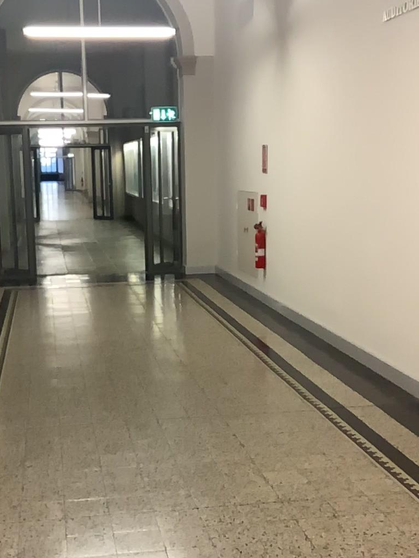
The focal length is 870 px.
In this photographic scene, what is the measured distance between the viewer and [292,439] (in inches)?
192

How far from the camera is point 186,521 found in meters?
3.80

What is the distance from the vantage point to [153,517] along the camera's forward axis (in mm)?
3849

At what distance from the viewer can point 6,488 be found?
416 centimetres

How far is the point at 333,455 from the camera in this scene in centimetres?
462

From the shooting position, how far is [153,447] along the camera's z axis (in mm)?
4769
